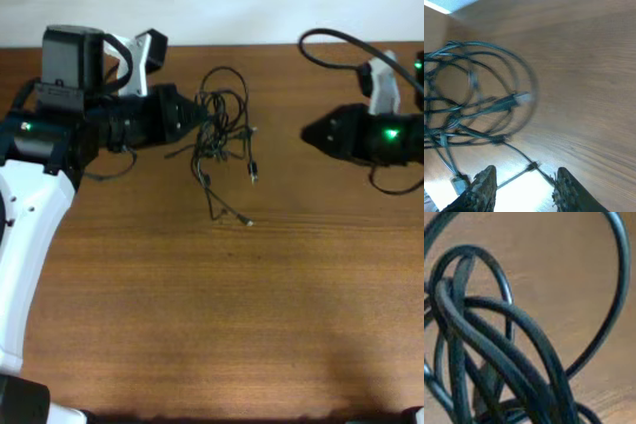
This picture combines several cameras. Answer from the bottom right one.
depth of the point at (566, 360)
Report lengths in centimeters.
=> Maybe 53.1cm.
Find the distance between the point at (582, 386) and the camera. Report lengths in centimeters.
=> Depth: 53.7cm.
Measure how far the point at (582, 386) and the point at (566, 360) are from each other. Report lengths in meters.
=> Roughly 0.037m.
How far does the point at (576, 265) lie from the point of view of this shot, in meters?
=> The point at (576, 265) sits about 0.583m away.
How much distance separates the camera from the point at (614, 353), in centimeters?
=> That's 58.8cm.
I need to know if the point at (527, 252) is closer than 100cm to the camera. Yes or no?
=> Yes.
